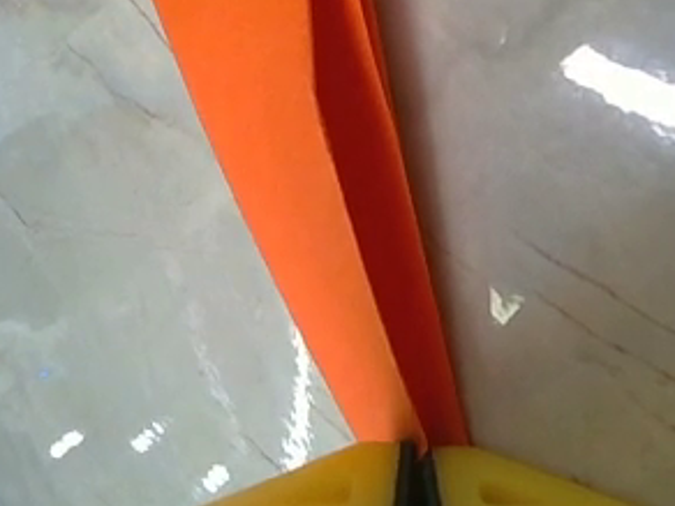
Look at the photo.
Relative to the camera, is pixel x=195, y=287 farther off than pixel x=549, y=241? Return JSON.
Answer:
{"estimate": true}
